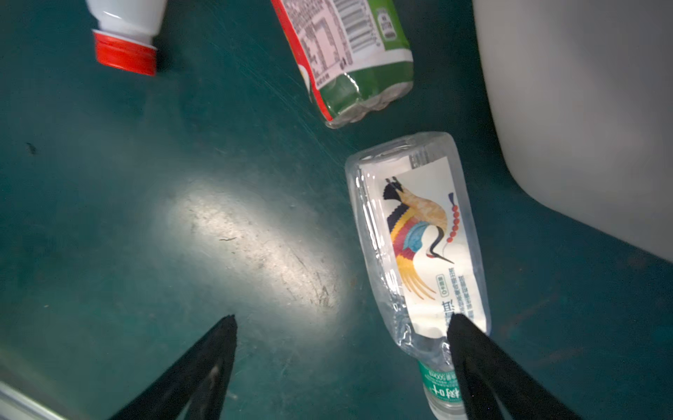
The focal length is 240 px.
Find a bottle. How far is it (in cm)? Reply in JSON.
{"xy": [407, 190], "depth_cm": 11.9}
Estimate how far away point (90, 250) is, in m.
0.21
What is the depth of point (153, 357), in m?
0.23
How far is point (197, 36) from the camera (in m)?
0.17
